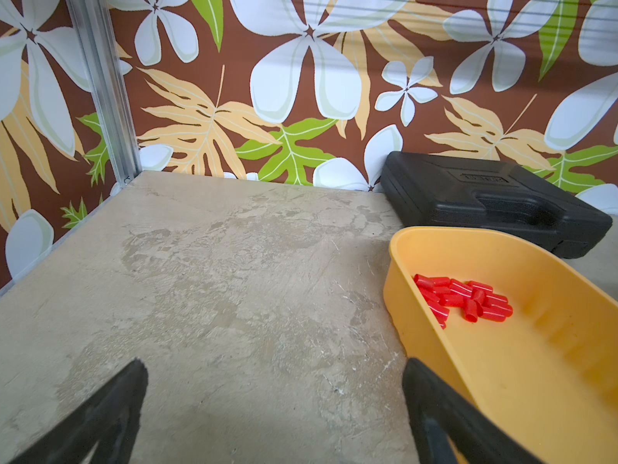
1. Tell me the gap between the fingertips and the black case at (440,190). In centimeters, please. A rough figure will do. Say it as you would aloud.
thirty-four centimetres
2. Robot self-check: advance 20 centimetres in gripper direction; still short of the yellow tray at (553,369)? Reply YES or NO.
NO
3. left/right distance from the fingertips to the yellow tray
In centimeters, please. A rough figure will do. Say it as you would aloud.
twenty-four centimetres to the right
